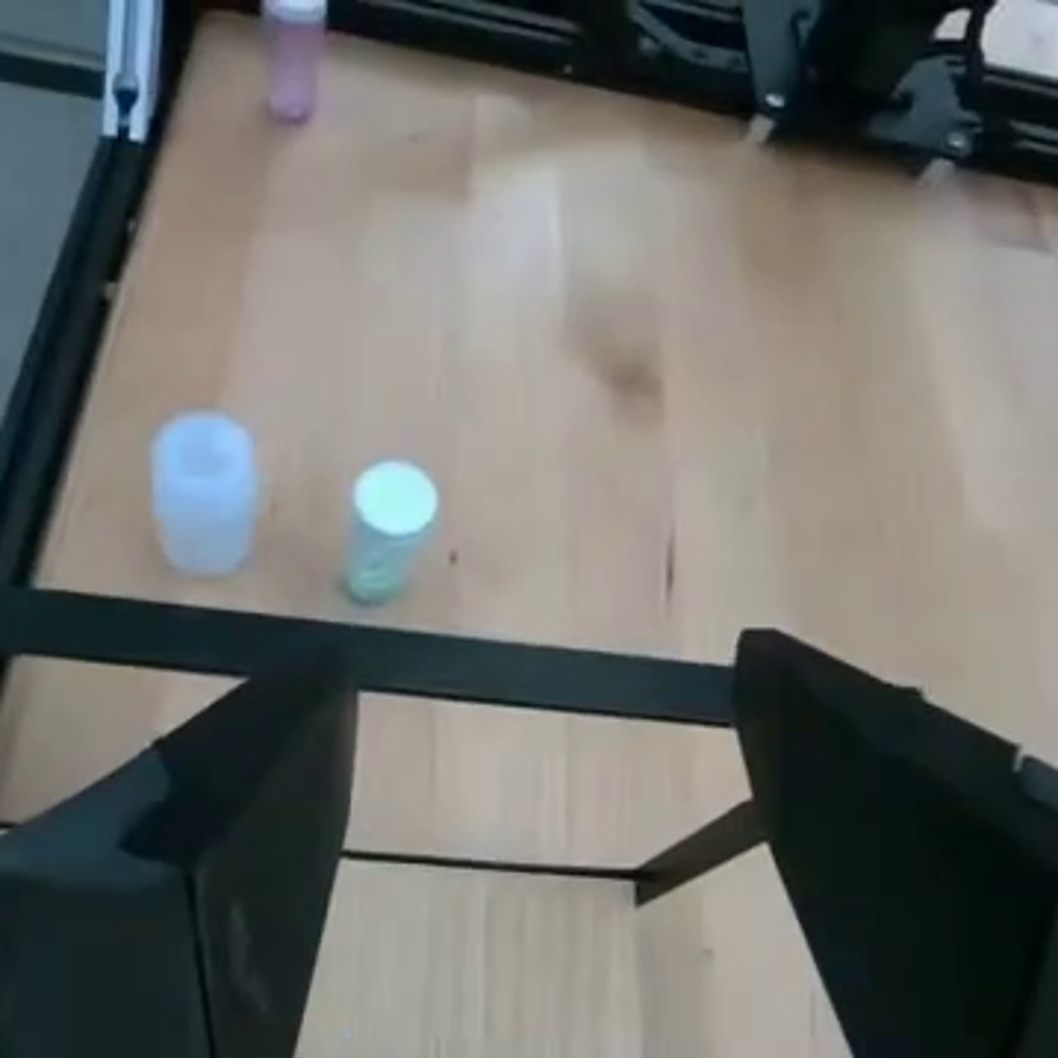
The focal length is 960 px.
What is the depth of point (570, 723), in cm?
34.5
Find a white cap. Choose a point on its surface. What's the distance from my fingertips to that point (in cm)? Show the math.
Where the fingertips would meet: at (534, 690), depth ≈ 10.9 cm
White cap: at (396, 496), depth ≈ 30.4 cm
Forward = object depth - fingertip depth = 30.4 - 10.9 = 19.5 cm
Right of the fingertips ≈ -2.5 cm
Down from the fingertips ≈ -2.8 cm
Distance = sqrt(forward^2 + right^2 + down^2) = sqrt(19.5^2 + (-2.5)^2 + (-2.8)^2) = 19.9 cm
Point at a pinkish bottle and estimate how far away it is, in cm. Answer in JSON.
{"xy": [290, 48], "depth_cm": 43.4}
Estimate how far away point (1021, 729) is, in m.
0.379
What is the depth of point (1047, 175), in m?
0.552
